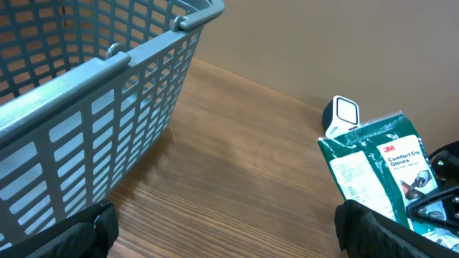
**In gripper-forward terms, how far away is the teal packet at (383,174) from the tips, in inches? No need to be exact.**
about 8in

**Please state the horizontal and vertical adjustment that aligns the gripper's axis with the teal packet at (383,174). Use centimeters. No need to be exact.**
22cm right, then 14cm down

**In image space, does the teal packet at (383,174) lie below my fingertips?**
no

